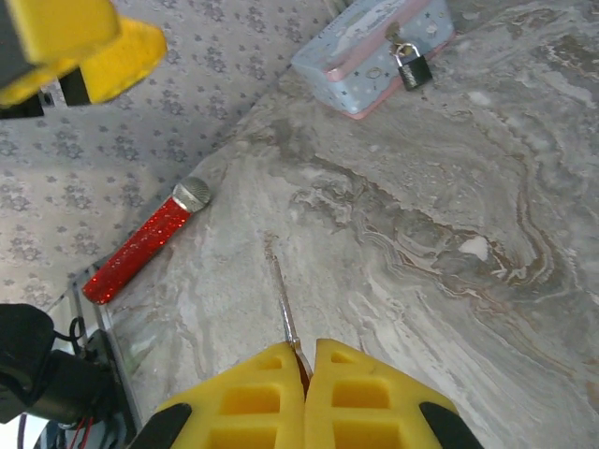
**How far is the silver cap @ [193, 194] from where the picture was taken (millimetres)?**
516 millimetres.

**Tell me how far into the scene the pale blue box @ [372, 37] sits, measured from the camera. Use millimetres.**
410 millimetres.

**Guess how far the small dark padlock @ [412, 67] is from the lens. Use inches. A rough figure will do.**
17 inches.

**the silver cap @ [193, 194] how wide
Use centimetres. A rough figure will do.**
5 centimetres.

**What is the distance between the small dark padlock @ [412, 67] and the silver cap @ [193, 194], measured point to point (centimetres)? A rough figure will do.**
33 centimetres.

